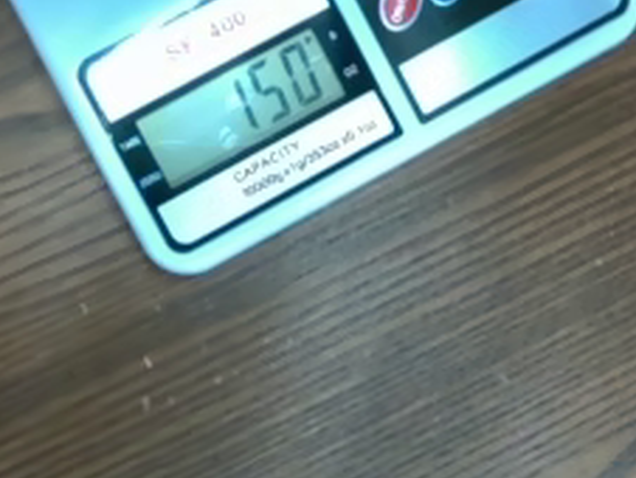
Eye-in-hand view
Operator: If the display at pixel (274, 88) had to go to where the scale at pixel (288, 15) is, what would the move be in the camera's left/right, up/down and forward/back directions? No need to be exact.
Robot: 0.00 m to the right, 0.02 m up and 0.00 m back
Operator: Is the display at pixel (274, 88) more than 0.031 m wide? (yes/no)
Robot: no
